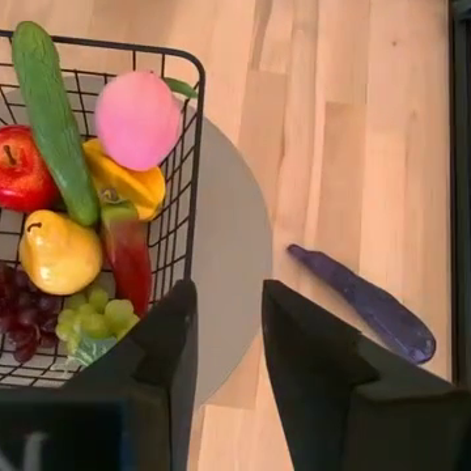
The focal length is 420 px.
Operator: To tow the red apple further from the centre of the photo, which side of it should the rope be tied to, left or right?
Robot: left
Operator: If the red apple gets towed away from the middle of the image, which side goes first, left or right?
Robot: left
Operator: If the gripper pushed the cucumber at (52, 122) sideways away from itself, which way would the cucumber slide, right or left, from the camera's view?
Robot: left
